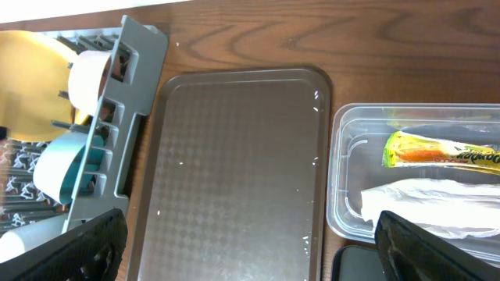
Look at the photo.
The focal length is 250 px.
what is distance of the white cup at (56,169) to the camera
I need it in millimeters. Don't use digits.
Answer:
three hundred forty-eight millimetres
